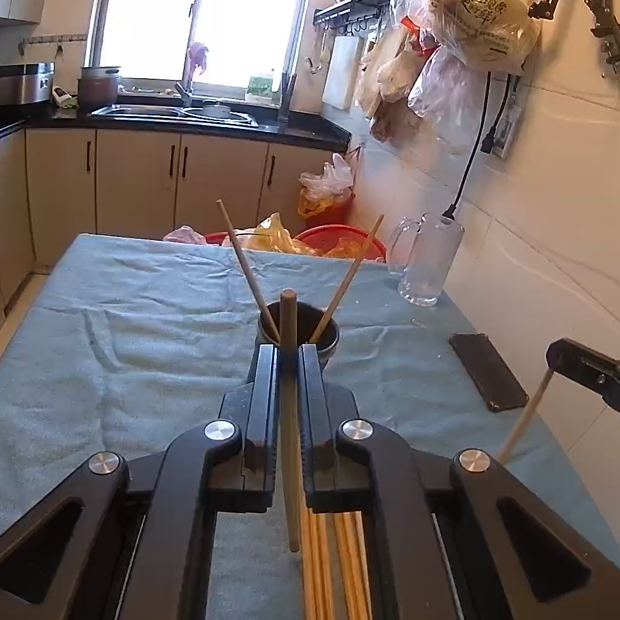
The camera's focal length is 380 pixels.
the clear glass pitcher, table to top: 146 mm
